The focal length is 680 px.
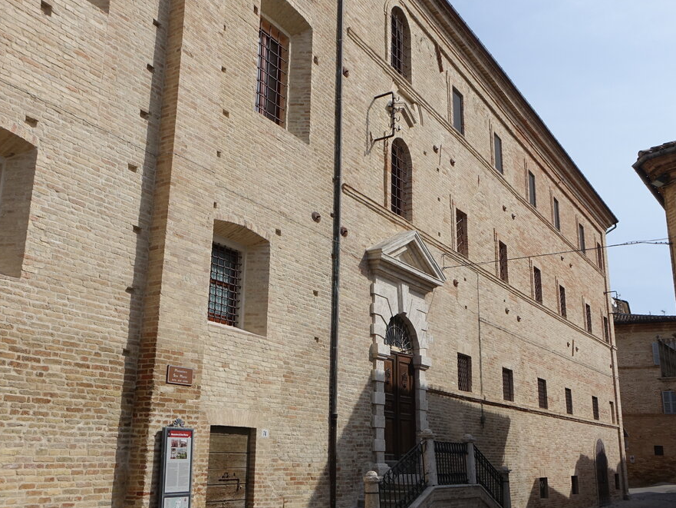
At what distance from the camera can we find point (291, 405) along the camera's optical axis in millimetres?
10598

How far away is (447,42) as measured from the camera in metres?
18.6

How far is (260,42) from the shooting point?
40.3 ft

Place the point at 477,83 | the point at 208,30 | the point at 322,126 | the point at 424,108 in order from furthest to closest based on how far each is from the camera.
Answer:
the point at 477,83 > the point at 424,108 > the point at 322,126 > the point at 208,30

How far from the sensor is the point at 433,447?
1229 centimetres

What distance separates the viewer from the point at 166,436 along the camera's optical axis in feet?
26.3

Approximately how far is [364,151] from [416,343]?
4.20 metres

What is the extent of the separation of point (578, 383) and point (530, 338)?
17.5ft

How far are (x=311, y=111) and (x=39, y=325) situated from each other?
6.78 m

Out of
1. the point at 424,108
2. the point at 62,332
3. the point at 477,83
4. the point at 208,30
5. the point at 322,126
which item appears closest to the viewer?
the point at 62,332

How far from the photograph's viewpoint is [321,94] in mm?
12922

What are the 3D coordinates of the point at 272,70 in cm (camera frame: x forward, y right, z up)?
(1248, -121, 336)

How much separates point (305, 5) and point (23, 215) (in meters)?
7.45

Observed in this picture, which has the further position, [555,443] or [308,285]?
[555,443]

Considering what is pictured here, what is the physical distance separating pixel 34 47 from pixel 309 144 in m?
5.41

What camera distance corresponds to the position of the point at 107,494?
7632 millimetres

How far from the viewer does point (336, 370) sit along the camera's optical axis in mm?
11618

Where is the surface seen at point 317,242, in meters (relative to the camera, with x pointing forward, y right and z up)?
(11.88, -0.36, 0.20)

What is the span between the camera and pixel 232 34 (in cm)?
1070

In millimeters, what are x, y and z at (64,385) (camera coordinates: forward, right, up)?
(7418, -3029, -1451)

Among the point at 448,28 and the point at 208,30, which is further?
the point at 448,28

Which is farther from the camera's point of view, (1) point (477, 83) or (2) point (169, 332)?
(1) point (477, 83)

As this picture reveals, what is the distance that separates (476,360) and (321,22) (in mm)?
9025
